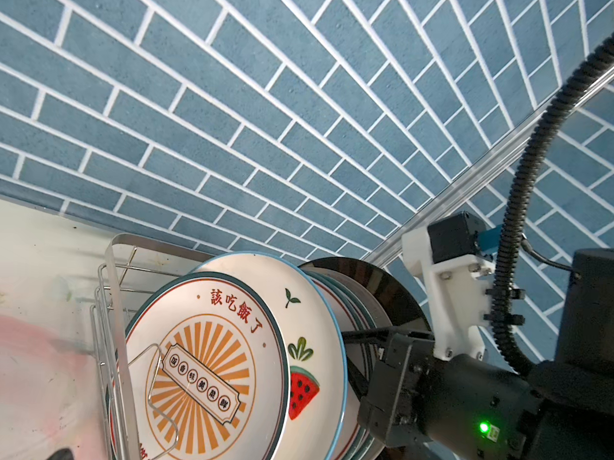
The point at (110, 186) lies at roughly 42.2 centimetres from the camera.
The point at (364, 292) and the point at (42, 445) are 31.6 centimetres apart.
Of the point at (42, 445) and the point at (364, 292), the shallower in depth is the point at (42, 445).
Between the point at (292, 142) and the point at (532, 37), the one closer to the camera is the point at (292, 142).
